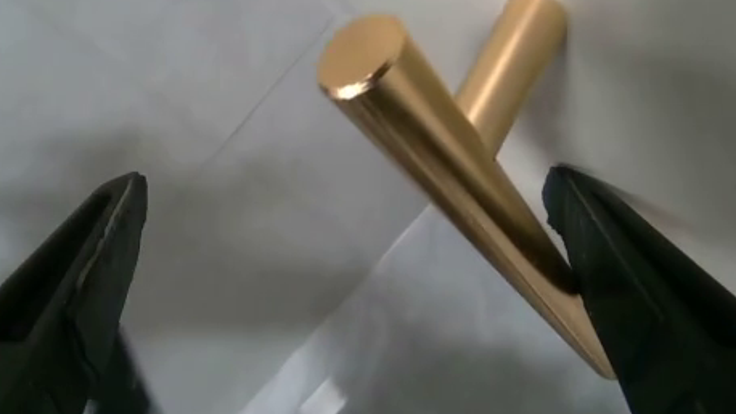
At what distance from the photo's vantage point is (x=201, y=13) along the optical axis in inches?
20.09

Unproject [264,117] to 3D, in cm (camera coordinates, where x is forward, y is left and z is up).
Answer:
(62.1, 12.5, 10.7)

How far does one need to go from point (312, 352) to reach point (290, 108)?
456 millimetres

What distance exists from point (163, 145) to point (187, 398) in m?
0.48

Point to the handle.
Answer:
(455, 175)

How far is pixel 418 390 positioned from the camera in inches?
30.41

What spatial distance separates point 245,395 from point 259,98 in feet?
1.84

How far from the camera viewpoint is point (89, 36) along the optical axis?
0.47m

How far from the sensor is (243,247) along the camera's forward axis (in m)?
0.72

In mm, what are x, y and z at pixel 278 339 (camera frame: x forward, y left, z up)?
(876, 151, -223)

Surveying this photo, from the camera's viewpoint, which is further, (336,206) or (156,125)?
(336,206)

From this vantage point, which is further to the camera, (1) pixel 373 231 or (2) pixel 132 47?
(1) pixel 373 231

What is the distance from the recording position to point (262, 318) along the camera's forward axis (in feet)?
2.71

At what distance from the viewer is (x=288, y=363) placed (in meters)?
0.92

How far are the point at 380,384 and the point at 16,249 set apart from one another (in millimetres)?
533

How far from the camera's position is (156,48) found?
50.5 cm

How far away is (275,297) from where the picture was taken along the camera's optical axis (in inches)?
32.02
